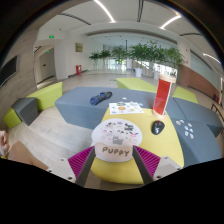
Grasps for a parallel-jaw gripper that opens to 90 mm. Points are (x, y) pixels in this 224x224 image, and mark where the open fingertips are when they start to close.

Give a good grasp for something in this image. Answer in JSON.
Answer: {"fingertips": [[150, 124], [163, 132]]}

